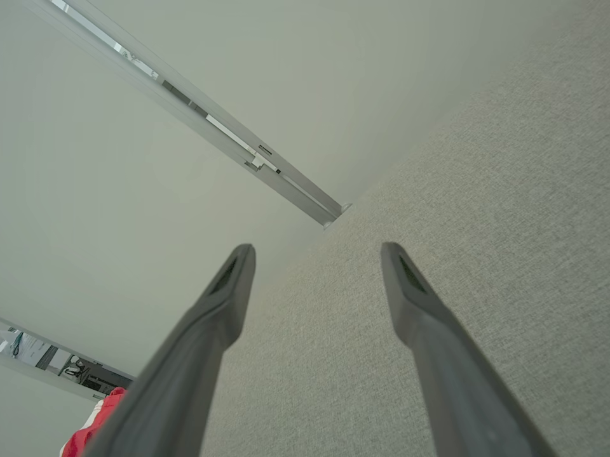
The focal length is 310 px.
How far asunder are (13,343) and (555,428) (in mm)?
1499

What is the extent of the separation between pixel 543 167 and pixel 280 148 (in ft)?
1.890

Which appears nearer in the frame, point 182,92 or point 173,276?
point 182,92

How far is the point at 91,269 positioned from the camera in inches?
36.80

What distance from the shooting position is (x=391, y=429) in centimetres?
20.9

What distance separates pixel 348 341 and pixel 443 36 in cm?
62.3

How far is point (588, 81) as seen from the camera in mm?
243

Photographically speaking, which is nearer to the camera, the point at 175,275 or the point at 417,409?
the point at 417,409

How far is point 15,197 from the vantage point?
820 millimetres

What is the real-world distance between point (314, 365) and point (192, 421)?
10.40 inches

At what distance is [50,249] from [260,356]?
85.3 centimetres

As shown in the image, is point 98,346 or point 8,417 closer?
point 8,417

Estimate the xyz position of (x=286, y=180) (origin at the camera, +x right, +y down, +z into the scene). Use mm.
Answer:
(-45, -119, 779)

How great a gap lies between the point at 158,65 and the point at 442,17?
0.581 metres

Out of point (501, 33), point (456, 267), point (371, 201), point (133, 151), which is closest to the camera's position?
point (456, 267)

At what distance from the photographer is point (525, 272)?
0.645 feet

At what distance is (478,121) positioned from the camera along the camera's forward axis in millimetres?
333

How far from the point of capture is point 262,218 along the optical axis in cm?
83.3

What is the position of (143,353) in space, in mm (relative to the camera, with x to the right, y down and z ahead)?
(-575, 450, 1119)

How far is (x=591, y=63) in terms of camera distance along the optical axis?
25.1cm

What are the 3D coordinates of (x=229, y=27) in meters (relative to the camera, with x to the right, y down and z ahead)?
(-0.148, -0.396, 0.611)

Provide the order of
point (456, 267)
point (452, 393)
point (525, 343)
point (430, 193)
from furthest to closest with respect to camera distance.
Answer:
1. point (430, 193)
2. point (456, 267)
3. point (525, 343)
4. point (452, 393)

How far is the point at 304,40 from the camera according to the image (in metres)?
0.618
